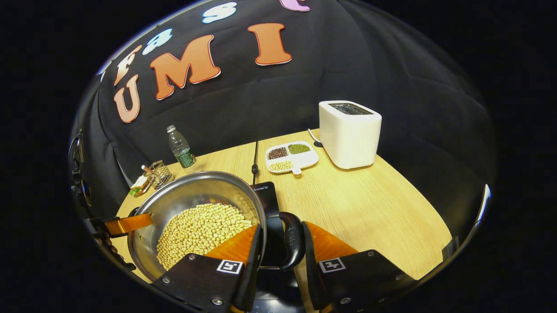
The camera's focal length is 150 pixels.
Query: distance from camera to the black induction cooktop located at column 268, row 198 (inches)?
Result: 10.8 inches.
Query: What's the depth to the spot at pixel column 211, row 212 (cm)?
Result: 22.3 centimeters.
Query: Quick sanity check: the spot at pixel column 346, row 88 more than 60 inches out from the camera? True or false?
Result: False.
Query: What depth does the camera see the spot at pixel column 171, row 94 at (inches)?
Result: 19.5 inches.
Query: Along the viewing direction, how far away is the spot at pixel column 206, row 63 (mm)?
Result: 455 millimeters.
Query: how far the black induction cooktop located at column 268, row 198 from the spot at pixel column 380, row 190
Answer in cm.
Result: 26.1 centimeters.
